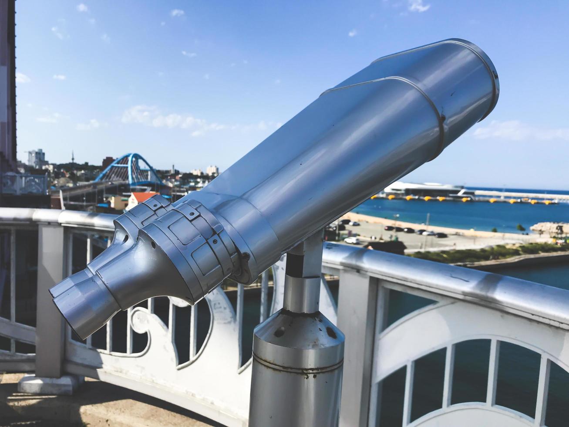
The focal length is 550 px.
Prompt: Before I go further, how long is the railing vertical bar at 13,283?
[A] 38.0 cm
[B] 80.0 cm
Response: B

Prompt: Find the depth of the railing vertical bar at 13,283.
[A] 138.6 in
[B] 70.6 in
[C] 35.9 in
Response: A

